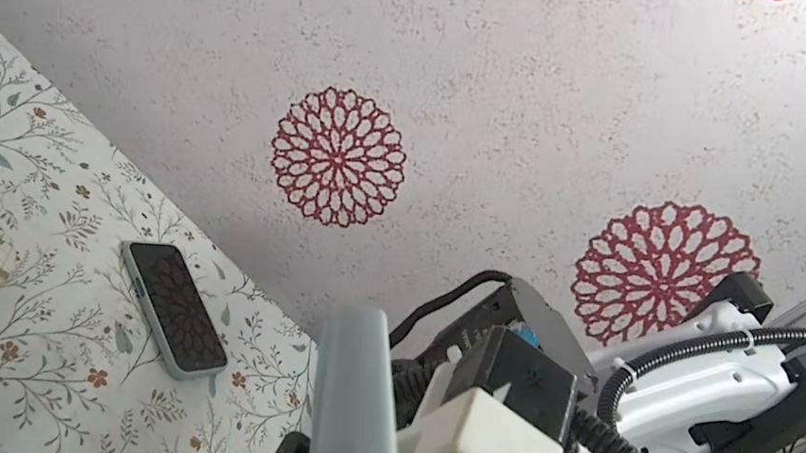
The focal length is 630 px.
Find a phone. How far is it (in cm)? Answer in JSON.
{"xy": [158, 271], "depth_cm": 65.0}
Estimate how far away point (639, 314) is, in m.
0.783
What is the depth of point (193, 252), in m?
0.723
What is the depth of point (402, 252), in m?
0.815
